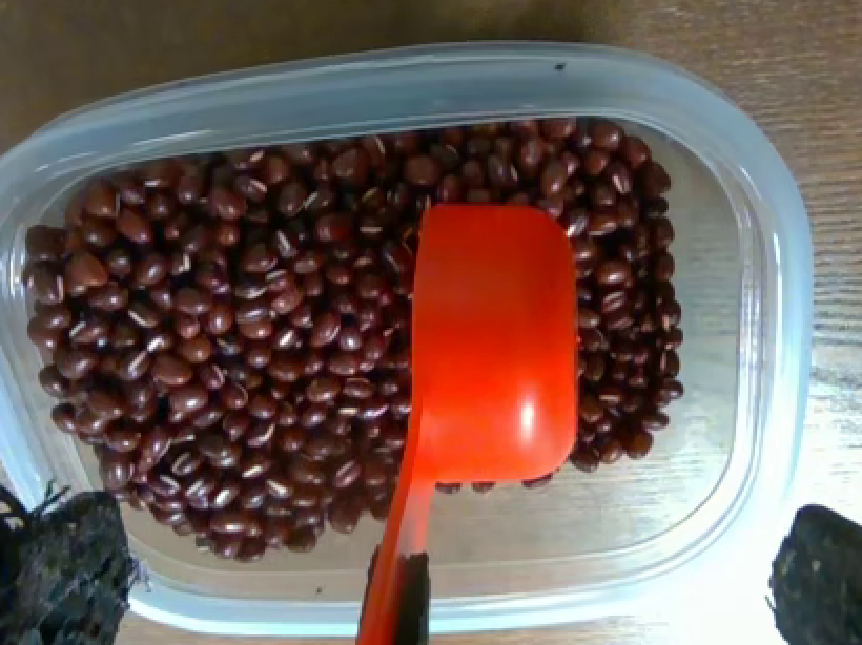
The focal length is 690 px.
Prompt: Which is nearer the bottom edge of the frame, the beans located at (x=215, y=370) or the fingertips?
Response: the fingertips

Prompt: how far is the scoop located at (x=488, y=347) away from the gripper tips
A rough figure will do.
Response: approximately 4 centimeters

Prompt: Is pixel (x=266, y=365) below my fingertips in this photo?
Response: no

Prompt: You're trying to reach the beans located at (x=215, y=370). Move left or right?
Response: left

